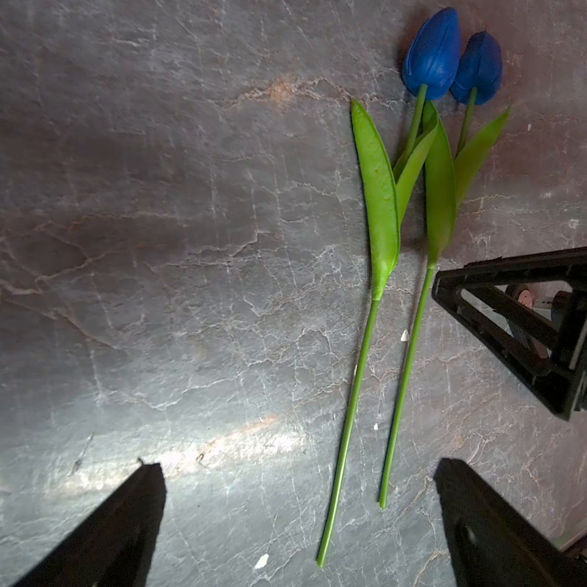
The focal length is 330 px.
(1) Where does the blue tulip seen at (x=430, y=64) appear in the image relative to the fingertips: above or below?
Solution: above
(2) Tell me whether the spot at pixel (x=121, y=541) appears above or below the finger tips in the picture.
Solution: below
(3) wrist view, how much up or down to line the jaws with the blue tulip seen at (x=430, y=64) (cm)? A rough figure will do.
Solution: up by 11 cm
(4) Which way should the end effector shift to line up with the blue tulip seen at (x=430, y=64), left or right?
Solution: right
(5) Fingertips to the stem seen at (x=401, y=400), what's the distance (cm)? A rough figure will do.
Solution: about 16 cm
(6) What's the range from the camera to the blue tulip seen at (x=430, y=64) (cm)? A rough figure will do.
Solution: about 20 cm
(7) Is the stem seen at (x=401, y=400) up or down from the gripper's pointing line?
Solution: down
